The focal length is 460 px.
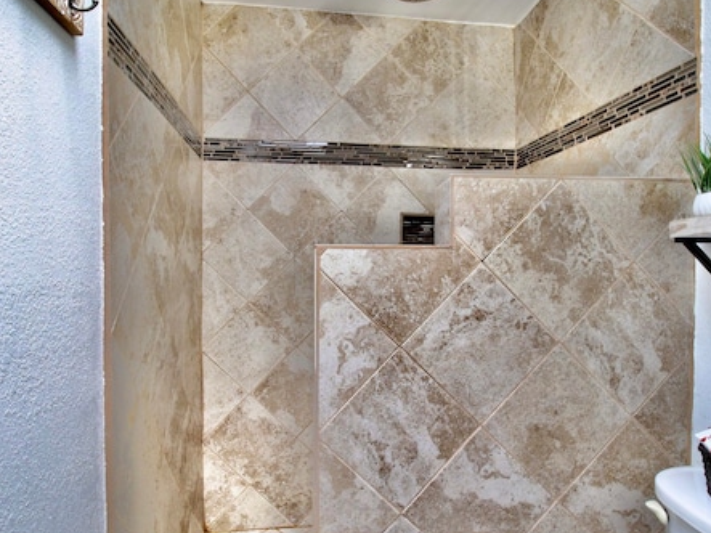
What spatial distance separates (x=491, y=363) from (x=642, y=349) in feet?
1.42

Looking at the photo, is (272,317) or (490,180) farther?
(272,317)

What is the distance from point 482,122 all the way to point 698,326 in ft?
4.37

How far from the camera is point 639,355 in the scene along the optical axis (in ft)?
4.08

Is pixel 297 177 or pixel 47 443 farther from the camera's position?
pixel 297 177

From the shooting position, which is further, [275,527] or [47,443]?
[275,527]

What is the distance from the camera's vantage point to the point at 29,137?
71cm

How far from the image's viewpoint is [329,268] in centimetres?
119

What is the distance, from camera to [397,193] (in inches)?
83.7

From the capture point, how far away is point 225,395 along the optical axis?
6.54ft

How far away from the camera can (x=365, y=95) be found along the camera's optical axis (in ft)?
6.96

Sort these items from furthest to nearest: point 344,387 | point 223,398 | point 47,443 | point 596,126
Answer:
point 223,398
point 596,126
point 344,387
point 47,443

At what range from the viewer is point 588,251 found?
1245 millimetres

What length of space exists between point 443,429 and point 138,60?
126cm

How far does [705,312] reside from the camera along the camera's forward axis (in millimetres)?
1217

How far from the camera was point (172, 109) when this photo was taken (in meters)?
1.58

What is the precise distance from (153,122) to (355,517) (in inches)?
47.8

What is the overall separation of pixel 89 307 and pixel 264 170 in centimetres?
128

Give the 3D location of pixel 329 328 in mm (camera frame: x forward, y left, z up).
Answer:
(1184, 64, -160)

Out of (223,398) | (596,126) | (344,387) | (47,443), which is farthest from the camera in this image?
(223,398)

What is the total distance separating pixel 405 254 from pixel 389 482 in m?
0.59

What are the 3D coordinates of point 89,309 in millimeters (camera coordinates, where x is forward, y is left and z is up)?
(877, 493, -81)

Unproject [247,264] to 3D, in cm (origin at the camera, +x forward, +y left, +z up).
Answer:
(203, 46, 1)
